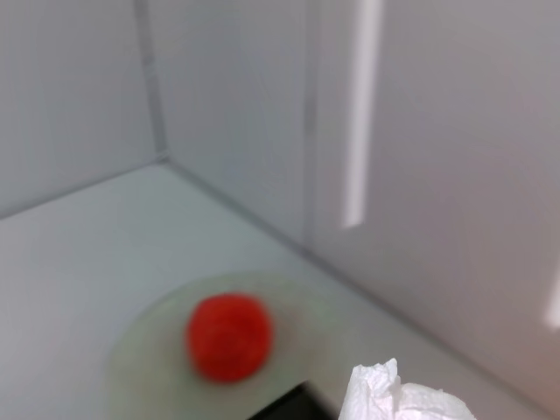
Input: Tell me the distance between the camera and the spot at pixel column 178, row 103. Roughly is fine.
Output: 31 inches
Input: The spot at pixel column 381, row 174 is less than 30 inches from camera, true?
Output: yes
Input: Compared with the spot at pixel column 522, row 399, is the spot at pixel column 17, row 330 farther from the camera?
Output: yes
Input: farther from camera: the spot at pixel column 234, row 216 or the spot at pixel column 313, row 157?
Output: the spot at pixel column 234, row 216
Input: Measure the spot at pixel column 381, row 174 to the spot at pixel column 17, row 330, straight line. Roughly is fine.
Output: 18 inches
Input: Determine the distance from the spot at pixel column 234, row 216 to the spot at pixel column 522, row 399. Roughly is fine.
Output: 17 inches
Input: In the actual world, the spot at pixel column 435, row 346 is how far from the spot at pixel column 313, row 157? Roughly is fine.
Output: 9 inches
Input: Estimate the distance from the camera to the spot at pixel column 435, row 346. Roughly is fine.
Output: 22 inches
